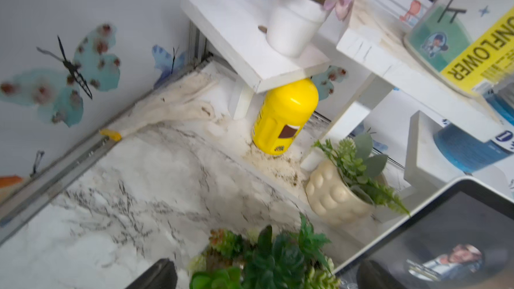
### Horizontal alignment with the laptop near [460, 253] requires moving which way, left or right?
right

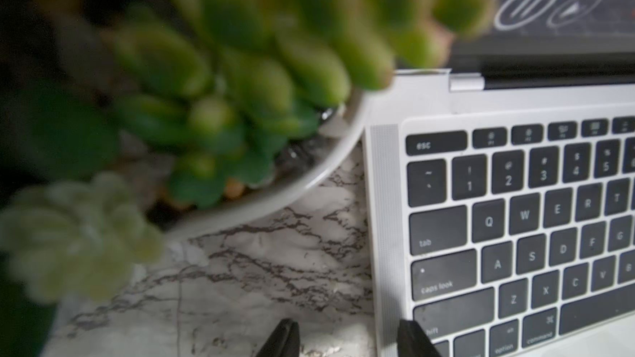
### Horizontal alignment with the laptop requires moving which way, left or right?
right

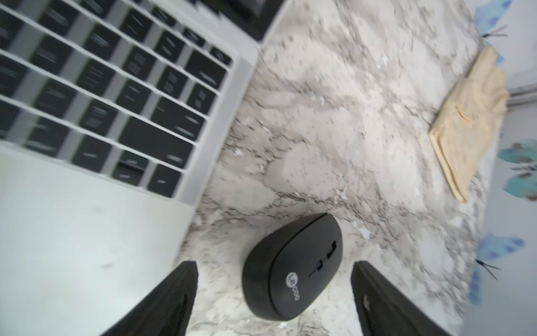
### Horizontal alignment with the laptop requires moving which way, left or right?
left

